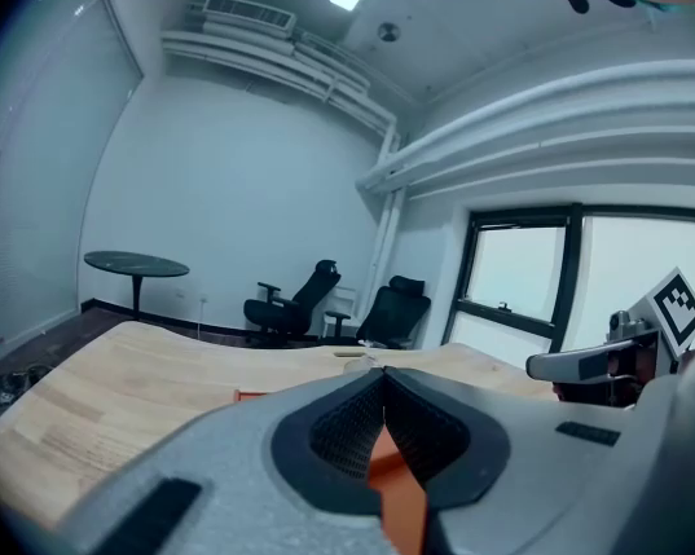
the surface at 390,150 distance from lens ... 1.99 metres
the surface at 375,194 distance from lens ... 2.35 metres
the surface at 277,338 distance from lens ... 1.76 metres
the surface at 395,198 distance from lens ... 1.98 metres
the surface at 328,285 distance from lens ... 1.83 metres
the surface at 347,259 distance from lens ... 2.30 metres
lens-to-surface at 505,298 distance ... 1.25 metres
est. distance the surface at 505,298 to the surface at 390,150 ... 1.97 metres
